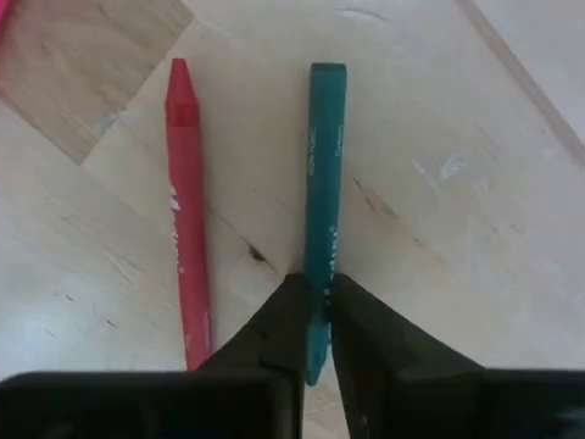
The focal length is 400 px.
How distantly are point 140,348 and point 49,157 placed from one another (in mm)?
56

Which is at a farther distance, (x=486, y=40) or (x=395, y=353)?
(x=486, y=40)

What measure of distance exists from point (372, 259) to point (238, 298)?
3.6cm

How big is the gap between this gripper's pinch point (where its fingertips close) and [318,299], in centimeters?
0.8

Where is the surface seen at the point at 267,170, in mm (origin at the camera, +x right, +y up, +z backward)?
(-6, 12, -93)

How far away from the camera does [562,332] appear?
11.4 cm

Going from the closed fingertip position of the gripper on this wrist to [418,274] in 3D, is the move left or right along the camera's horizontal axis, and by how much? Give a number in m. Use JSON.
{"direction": "right", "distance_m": 0.027}

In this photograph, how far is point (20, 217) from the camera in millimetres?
93

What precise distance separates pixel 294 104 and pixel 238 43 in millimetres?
17

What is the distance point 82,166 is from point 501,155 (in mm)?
99

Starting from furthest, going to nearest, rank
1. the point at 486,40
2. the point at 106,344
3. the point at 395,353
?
the point at 106,344 → the point at 486,40 → the point at 395,353

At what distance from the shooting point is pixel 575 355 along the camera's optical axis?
11.8 centimetres

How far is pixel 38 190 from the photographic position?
0.092 metres

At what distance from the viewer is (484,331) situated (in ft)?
0.370

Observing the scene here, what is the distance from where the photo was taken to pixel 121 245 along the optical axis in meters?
0.098

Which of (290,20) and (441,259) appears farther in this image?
(441,259)

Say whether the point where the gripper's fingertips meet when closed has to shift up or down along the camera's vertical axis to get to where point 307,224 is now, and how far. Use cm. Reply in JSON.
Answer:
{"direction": "up", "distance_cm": 1.8}

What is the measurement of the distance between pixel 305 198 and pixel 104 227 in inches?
1.97

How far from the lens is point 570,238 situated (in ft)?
0.342

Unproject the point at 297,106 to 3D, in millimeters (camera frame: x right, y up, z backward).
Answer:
(1, 25, -88)

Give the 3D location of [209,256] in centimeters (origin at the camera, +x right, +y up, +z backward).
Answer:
(-2.1, -0.9, -10.0)

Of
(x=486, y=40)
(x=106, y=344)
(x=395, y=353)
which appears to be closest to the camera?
(x=395, y=353)

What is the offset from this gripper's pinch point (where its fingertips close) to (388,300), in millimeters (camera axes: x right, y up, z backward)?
(20, -3, 2)

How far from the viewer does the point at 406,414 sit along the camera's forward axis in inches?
2.15

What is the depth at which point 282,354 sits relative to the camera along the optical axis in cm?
6.4
